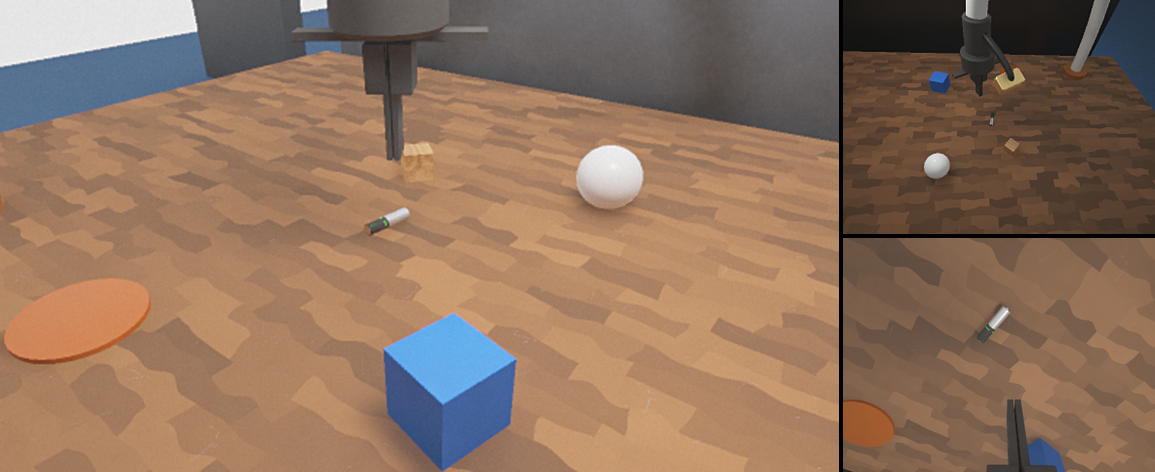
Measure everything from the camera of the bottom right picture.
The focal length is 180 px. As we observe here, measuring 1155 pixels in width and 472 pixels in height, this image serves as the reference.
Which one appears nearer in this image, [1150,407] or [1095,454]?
[1150,407]

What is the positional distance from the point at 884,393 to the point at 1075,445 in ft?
0.938

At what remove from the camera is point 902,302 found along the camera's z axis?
18.1cm

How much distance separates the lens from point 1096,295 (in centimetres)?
17.8

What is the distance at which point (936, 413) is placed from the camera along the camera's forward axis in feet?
0.807

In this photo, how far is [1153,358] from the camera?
20.9cm

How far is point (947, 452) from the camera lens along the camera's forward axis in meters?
0.282

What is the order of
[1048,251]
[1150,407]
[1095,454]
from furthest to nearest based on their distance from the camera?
[1095,454] > [1150,407] > [1048,251]

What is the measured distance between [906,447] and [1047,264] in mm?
318

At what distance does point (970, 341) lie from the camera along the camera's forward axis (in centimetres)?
20.0

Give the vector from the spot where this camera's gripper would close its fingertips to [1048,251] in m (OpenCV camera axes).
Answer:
(0.034, -0.136, 0.029)

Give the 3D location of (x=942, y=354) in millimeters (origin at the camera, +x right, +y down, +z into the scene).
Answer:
(-66, 0, 207)

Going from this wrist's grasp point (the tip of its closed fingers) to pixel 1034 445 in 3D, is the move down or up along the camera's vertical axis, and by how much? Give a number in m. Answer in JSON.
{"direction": "down", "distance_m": 0.095}

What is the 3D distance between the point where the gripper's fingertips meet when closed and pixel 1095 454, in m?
0.241

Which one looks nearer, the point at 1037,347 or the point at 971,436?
the point at 1037,347

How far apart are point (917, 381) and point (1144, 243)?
277mm

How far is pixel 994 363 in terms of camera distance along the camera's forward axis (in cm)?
21.2

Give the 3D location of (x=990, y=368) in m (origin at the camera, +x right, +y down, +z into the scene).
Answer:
(-0.010, 0.017, 0.215)

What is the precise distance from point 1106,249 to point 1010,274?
0.292 ft

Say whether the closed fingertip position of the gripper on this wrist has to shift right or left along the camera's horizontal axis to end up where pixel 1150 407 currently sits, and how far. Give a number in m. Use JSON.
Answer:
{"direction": "right", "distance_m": 0.196}

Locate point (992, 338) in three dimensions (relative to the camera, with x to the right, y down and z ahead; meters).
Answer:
(-0.008, -0.018, 0.198)

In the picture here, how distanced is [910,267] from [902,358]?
10.1cm

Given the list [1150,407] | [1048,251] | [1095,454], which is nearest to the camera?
[1048,251]

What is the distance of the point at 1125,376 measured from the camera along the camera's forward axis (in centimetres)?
22.0

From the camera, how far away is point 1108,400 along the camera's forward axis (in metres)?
0.236

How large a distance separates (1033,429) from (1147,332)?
7.33 inches
